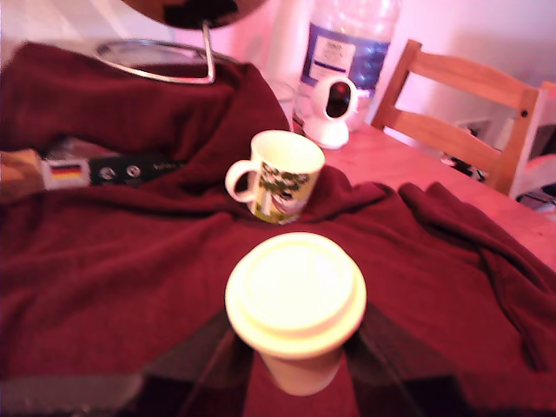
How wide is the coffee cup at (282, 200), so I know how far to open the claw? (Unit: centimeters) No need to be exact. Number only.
8

